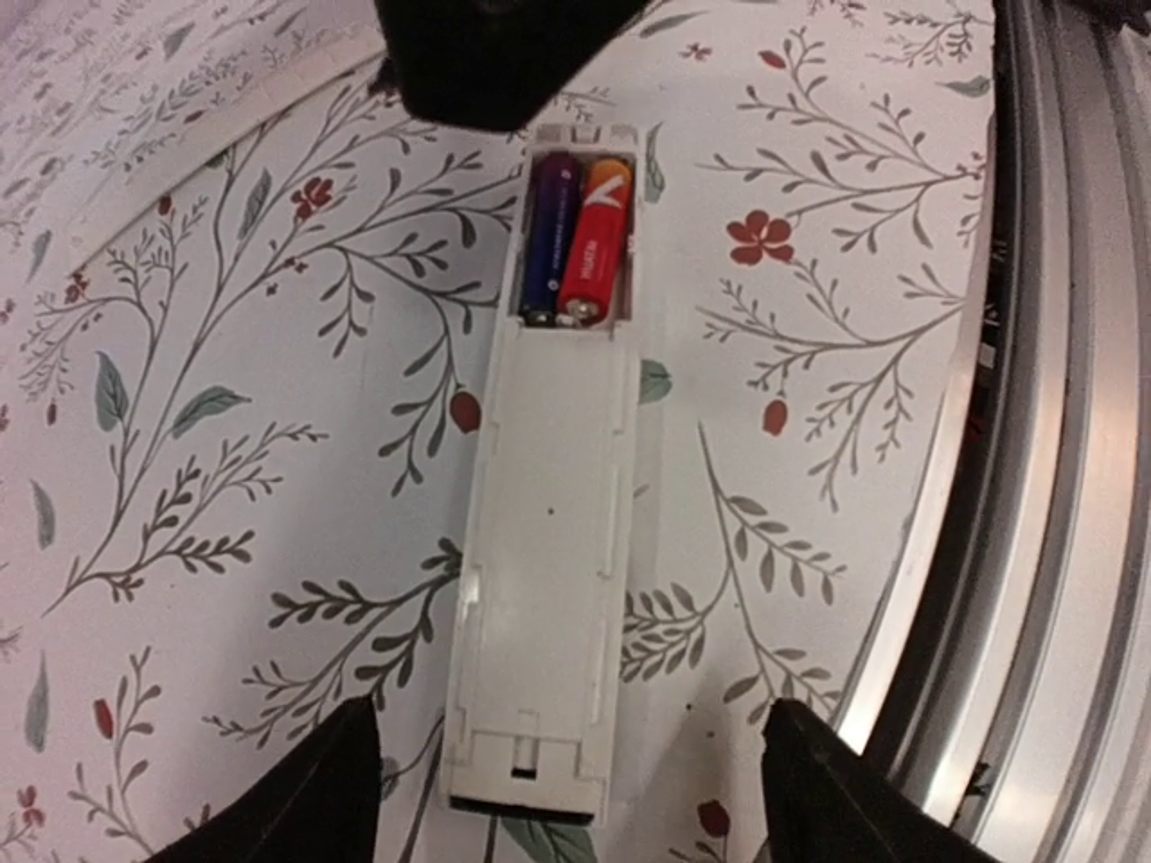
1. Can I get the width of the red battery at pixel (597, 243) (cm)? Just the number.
1
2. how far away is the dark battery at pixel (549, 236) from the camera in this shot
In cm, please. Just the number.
13
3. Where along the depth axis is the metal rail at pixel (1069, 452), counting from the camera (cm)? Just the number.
12
